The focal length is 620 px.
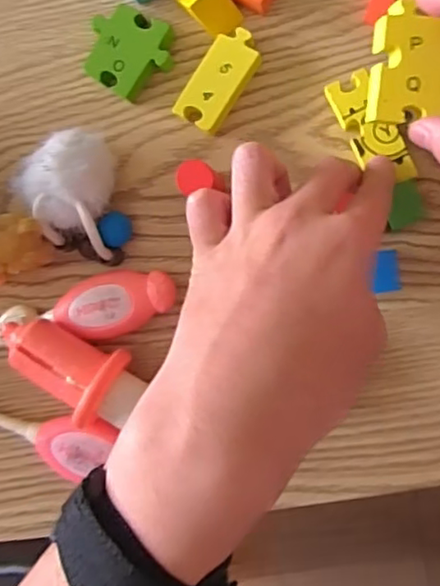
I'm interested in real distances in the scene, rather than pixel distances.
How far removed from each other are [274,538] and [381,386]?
486 millimetres

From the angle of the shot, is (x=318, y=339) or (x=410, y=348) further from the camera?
(x=410, y=348)

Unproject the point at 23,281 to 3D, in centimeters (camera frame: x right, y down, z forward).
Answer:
(-10.8, -0.8, 35.8)

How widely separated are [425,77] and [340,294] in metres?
0.113

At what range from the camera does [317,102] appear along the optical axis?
32.6 centimetres

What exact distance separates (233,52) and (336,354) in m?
0.178

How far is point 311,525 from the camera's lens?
76.5 cm

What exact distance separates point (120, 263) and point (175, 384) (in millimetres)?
139

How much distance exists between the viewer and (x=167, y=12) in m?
0.336

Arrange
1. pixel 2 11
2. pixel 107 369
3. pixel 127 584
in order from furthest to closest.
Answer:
1. pixel 2 11
2. pixel 107 369
3. pixel 127 584

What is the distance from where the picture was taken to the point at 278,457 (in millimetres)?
215

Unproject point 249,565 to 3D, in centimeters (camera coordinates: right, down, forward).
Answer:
(3.6, 30.0, 75.5)

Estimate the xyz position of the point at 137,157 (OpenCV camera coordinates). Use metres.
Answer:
(-0.046, -0.076, 0.345)

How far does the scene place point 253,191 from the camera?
0.257m

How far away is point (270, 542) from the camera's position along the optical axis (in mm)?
761

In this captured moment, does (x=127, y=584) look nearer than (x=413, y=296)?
Yes

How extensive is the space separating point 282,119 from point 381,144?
0.057 meters

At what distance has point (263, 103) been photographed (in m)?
0.331

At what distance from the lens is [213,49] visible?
317 millimetres

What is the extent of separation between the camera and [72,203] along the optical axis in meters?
0.315

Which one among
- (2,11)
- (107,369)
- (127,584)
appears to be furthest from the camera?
(2,11)

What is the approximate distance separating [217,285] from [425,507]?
2.038ft

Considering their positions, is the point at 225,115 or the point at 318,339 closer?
the point at 318,339
